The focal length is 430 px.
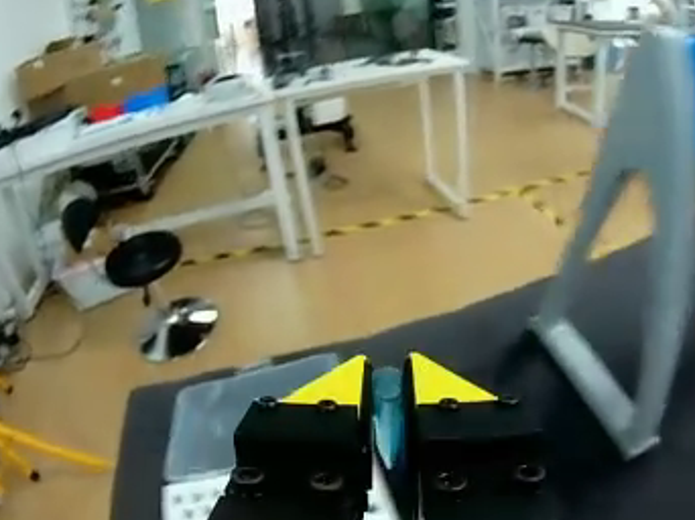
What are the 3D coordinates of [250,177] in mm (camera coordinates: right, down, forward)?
(-662, -546, 2859)

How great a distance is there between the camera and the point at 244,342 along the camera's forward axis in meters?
1.557

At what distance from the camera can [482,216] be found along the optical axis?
6.497ft

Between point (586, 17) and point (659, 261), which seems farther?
point (586, 17)

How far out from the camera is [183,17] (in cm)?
461.8

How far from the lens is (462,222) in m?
1.972

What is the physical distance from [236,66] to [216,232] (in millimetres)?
3685

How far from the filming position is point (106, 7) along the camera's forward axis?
3.431 m

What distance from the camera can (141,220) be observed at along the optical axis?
2.567m

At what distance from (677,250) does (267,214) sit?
7.446ft

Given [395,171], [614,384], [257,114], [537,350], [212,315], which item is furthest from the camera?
[395,171]

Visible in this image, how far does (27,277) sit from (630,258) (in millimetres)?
2711

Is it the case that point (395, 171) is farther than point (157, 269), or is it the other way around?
point (395, 171)

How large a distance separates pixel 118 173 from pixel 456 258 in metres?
2.280

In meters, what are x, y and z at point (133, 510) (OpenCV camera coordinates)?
(-0.172, 0.205, 0.271)

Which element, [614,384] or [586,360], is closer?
[614,384]

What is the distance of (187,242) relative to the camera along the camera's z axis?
87.60 inches

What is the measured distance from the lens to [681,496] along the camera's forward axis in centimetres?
20.1

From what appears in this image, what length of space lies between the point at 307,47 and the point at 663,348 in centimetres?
316.4

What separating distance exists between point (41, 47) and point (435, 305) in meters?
3.253

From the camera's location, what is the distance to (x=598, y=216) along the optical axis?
9.83 inches

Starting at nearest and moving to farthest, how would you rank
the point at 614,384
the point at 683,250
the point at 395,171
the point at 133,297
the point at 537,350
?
the point at 683,250 → the point at 614,384 → the point at 537,350 → the point at 133,297 → the point at 395,171

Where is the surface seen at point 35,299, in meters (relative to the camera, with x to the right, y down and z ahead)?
(-1.663, 0.276, 1.864)
